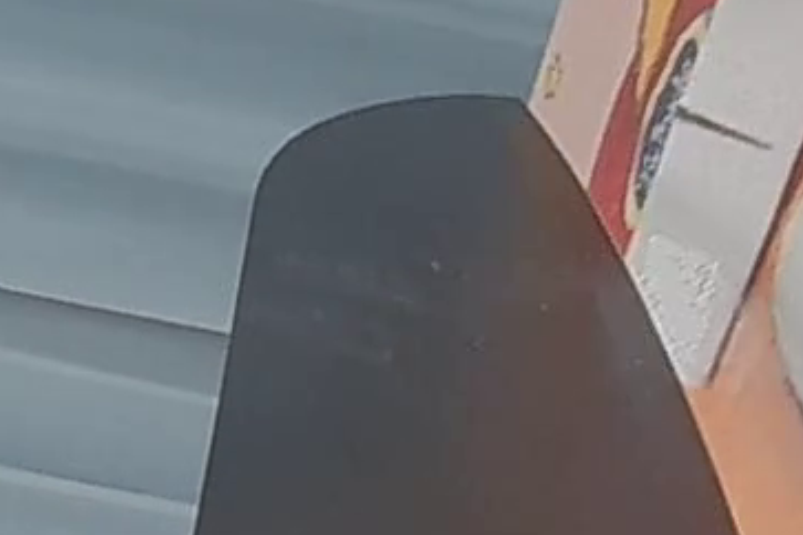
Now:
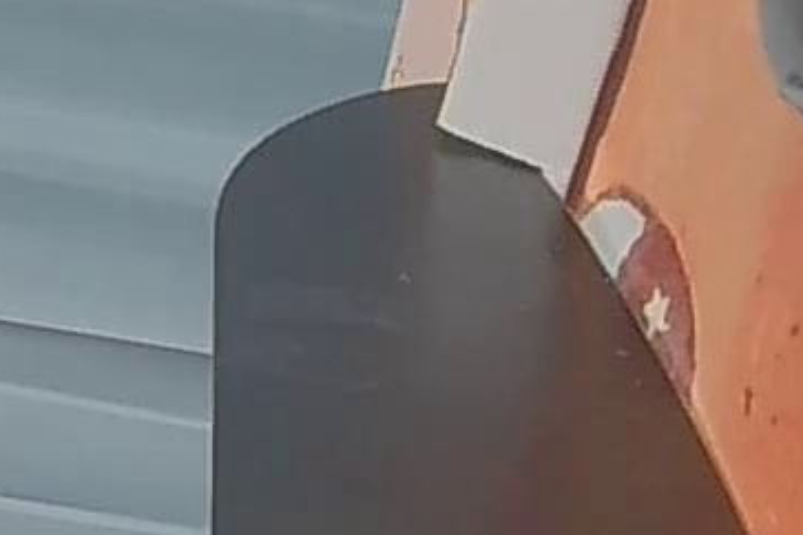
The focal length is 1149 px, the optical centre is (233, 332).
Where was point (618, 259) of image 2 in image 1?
out of view
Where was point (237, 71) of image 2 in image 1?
[345, 69]
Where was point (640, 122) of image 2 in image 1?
out of view
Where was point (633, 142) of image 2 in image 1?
out of view
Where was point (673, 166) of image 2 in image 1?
out of view
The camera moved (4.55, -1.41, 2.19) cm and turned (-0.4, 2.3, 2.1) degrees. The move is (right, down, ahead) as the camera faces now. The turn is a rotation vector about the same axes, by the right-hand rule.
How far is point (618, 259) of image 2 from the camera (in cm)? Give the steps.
In image 1: out of view, so can't triangulate
Depth ≈ 19.1 cm
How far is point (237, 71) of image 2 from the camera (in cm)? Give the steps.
In image 1: (345, 69)
Lens distortion: small
Without the rotation = (345, 69) rotated by (0.4, -2.3, -2.1) degrees = (289, 58)
Disparity in x = 289 - 237 = 52 px
Pixels from centre = 289 - 233 = 56 px
Depth = (focal length · move right - pixels from centre · move ahead) / disparity = (1149 · 4.55 - 56 · 2.19) / 52 = (5227.95 - 122.64) / 52 = 5105.31 / 52 = 98.2 cm
